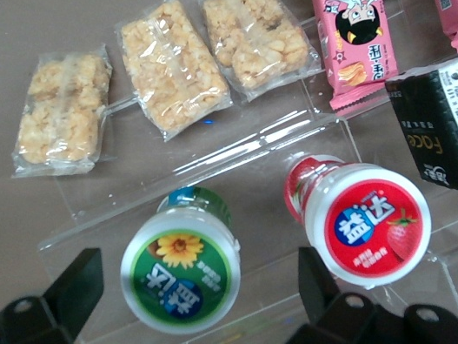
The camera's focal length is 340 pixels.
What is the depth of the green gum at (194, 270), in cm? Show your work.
Physical span ≈ 5.5 cm
Edge pixels: (141, 226), (234, 303)
Span in pixels = √((234 - 141)² + (303 - 226)²) = 121 px
Depth = focal length × physical span / span in pixels = 340 × 5.5 / 121 = 15.5 cm
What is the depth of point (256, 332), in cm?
32.3
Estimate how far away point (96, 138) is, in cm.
27.4
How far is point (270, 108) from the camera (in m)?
0.317
